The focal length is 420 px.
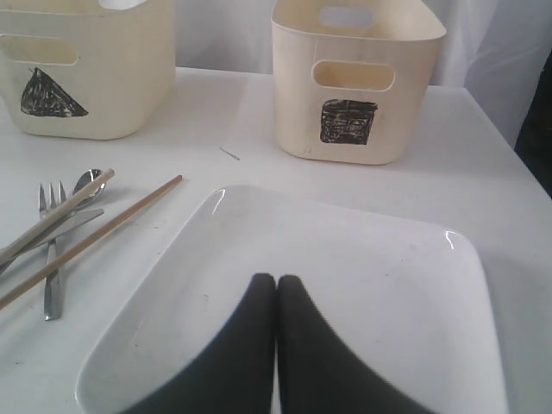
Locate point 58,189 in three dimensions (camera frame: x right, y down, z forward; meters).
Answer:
(-0.210, 0.000, 0.415)

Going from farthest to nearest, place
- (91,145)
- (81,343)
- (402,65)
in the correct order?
(91,145)
(402,65)
(81,343)

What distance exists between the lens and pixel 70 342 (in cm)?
27.5

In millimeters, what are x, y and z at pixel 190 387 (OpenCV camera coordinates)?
(-13, 31, 67)

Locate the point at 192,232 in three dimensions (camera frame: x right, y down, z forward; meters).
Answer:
(-0.070, 0.037, 0.360)

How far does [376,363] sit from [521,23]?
0.54 m

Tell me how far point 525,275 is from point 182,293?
0.26 metres

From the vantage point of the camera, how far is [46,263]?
330mm

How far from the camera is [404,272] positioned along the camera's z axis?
327mm

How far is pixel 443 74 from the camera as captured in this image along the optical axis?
65.5 cm

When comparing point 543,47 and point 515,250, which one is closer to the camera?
point 515,250

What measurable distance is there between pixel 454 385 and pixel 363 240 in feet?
0.43

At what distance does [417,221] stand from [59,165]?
0.36 metres

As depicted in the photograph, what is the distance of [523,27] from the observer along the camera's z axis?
1.922ft

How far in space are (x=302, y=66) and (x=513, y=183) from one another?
24.5cm

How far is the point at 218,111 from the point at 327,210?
0.26 meters

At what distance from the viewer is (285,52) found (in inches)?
15.08

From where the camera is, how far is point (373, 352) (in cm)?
27.0

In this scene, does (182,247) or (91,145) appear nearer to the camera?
(182,247)

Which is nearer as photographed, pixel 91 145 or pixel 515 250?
pixel 515 250

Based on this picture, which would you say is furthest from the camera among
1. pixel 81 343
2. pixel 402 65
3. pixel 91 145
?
pixel 91 145

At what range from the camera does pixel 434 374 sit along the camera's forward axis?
0.26 m

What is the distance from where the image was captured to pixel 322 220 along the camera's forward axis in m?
0.37
